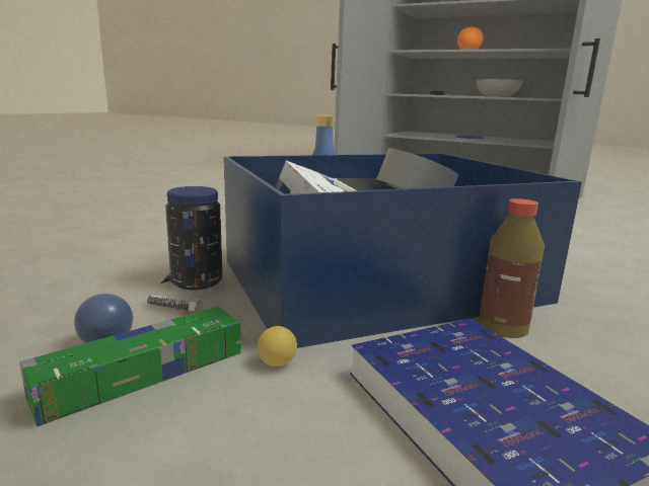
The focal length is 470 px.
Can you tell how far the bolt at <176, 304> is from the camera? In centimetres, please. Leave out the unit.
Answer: 57.9
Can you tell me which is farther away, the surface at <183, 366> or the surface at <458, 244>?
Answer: surface at <458, 244>
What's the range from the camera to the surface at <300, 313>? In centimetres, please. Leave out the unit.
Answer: 49.8
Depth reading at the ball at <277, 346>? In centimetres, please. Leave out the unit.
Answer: 45.4
